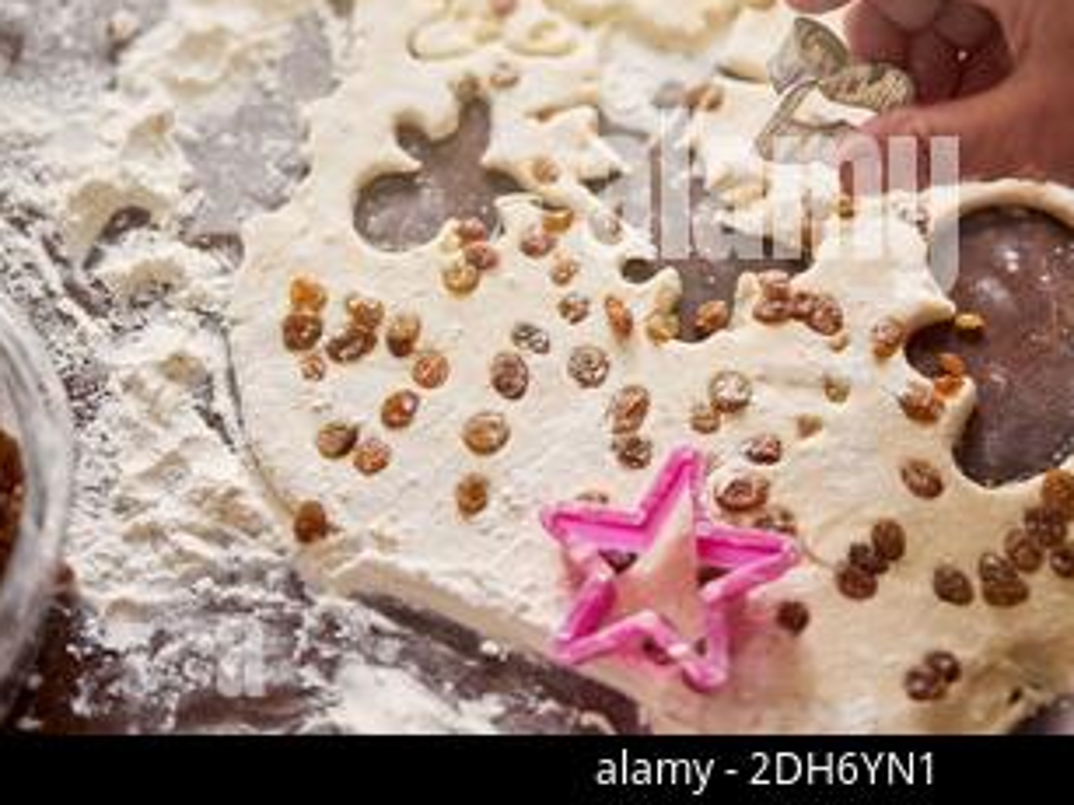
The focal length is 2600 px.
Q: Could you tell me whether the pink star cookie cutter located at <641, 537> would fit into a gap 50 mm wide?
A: no
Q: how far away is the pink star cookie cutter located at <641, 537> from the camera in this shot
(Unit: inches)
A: 31.0 in
